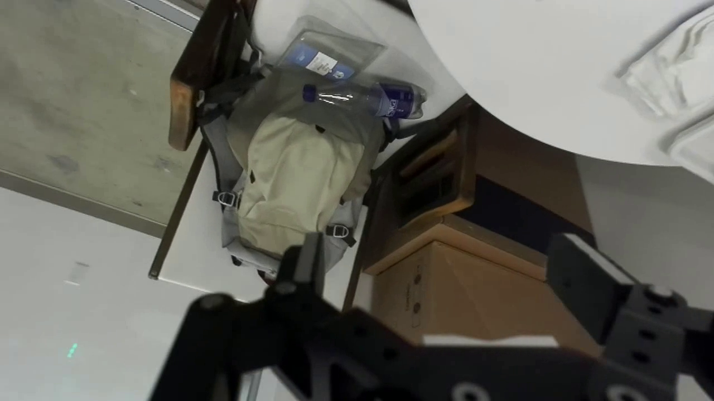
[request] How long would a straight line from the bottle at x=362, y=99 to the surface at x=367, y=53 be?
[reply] My estimate is 8.3 cm.
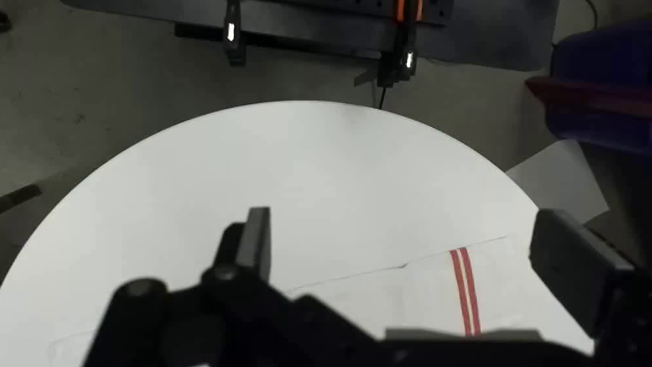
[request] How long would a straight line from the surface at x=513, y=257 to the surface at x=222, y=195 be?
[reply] My estimate is 42.3 cm.
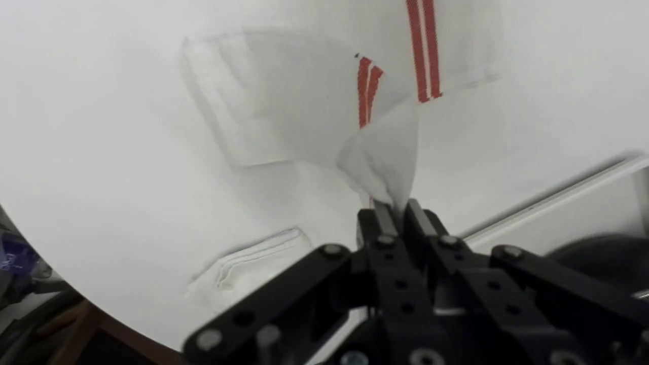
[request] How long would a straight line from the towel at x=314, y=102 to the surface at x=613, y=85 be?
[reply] My estimate is 32.7 cm.
